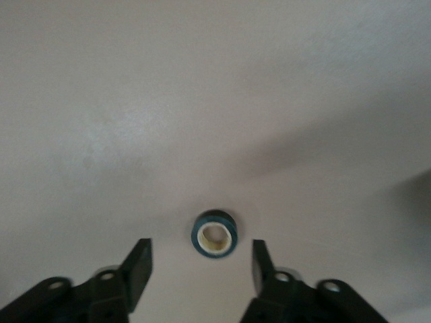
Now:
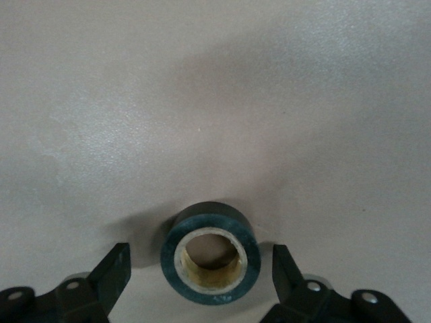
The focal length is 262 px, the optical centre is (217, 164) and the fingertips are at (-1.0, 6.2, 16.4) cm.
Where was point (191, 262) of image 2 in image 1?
[204, 238]
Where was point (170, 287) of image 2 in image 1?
[194, 249]
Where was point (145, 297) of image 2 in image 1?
[182, 253]
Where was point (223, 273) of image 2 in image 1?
[220, 244]
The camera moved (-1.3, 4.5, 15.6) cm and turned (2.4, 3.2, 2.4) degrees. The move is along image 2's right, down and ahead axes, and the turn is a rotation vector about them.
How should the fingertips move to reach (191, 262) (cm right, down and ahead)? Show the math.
In image 1: (204, 238)
Lens distortion: small, but the parallax is too slight for a reliable depth
Estimated depth ≈ 14.7 cm
Right of the camera = (x - centre x) * depth / focal length = (191 - 217) * 14.7 / 262 = -1.5 cm
Down from the camera = (y - centre y) * depth / focal length = (262 - 164) * 14.7 / 262 = 5.5 cm
Offset = (right, down, depth) - fingertips = (-1.5, 5.5, 14.7) - (-1.0, 6.2, 16.4) = (-0.5, -0.7, -1.7) cm
Would closing now pinch that exact spot? yes
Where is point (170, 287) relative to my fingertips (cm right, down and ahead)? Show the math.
In image 1: (194, 249)
Lens distortion: small
With the camera's turn undone = (194, 249) rotated by (-2.4, -3.2, -2.4) degrees = (183, 263)
Parallax in y = 263 - 287 = -24 px
Pixels from centre = 263 - 164 = 99 px
Depth = (focal length * move down - pixels from centre * move ahead) / parallax = (262 * 4.5 - 99 * 15.6) / (-24) = (1179 - 1544.4) / (-24) = -365.4 / (-24) = 15.2 cm
Right of the camera = (x - centre x) * depth / focal length = (170 - 217) * 15.2 / 262 = -2.7 cm
Down from the camera = (y - centre y) * depth / focal length = (287 - 164) * 15.2 / 262 = 7.1 cm
Offset = (right, down, depth) - fingertips = (-2.7, 7.1, 15.2) - (-1.0, 6.2, 16.4) = (-1.7, 0.9, -1.2) cm
Would closing now pinch that exact spot? yes
